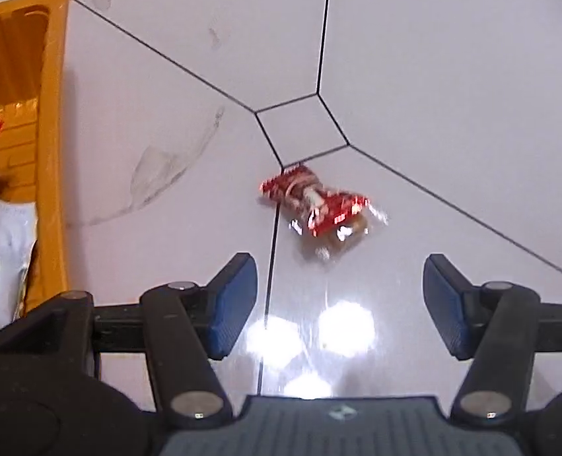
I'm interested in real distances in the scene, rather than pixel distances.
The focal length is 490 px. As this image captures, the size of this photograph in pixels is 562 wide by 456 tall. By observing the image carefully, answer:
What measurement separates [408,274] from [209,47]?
20.5 centimetres

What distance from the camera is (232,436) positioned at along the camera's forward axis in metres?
0.061

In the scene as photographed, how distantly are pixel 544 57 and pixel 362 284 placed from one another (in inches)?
10.04

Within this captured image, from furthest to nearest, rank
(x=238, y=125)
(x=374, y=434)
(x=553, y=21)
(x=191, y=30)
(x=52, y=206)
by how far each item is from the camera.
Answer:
(x=553, y=21) → (x=191, y=30) → (x=238, y=125) → (x=52, y=206) → (x=374, y=434)

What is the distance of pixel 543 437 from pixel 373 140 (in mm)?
262

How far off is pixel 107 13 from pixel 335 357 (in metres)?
0.298

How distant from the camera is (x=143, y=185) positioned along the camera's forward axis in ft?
0.912

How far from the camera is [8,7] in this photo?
0.249 metres

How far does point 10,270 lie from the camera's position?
0.743ft

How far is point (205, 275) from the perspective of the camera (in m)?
0.257

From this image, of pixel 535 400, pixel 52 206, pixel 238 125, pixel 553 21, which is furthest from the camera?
pixel 553 21

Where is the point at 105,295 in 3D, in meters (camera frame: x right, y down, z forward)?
(-0.093, 0.038, 0.248)

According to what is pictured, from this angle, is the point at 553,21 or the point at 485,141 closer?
the point at 485,141

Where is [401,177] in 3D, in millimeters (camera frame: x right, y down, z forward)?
(72, -30, 289)

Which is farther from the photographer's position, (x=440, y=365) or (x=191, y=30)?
(x=191, y=30)

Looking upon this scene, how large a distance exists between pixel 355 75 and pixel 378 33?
5.1 cm

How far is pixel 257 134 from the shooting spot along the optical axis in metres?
0.298

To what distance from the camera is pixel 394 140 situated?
0.301 metres

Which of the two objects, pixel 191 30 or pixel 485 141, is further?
pixel 191 30

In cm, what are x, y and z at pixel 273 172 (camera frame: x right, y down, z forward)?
(-0.5, -3.2, 28.7)

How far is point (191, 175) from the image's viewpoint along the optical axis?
11.14 inches

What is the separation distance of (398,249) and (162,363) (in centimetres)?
20.8

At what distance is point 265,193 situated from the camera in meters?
0.270
